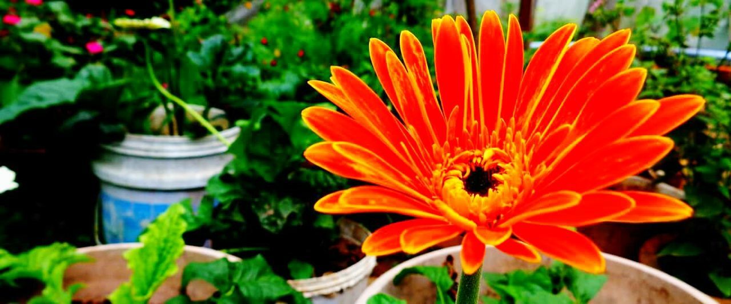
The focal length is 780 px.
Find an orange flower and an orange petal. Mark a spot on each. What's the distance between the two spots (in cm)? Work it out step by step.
Orange flower: pixel (498, 143), depth ≈ 23.5 cm
Orange petal: pixel (607, 164), depth ≈ 20.1 cm
Gap across the image ≈ 2.3 cm
Depth gap = 23.5 − 20.1 = 3.4 cm
Total distance = √(gap across the image² + depth gap²) = √(2.3² + 3.4²) = 4.1 cm
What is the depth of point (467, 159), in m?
0.233
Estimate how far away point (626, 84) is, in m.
0.208
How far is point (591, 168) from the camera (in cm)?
20.5
